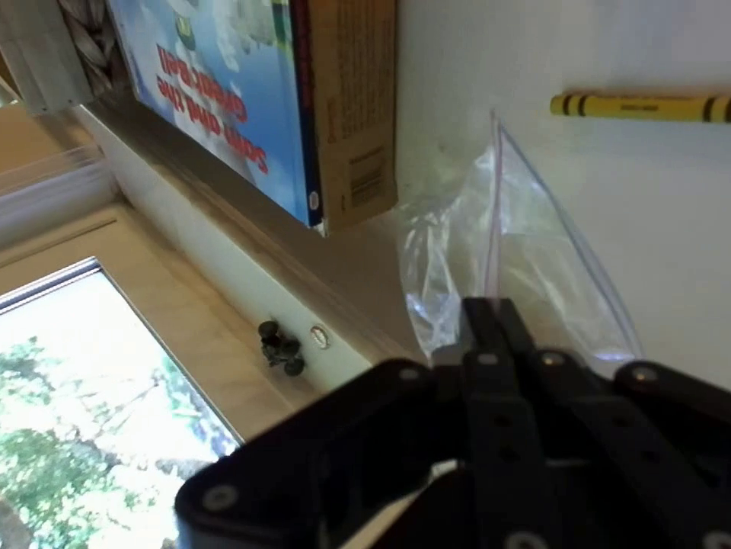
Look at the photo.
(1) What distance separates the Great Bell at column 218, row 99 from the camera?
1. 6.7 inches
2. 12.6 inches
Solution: 2
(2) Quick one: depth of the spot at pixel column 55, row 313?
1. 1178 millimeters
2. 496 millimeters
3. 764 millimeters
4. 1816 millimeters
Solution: 2
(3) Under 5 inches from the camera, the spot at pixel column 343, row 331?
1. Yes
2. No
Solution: 2
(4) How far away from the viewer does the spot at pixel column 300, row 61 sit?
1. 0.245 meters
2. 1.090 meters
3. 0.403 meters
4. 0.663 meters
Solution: 1
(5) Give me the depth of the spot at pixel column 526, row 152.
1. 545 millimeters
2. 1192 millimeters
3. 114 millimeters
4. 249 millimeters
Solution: 4
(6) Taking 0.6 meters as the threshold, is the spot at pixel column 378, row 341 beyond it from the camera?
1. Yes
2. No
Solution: 2
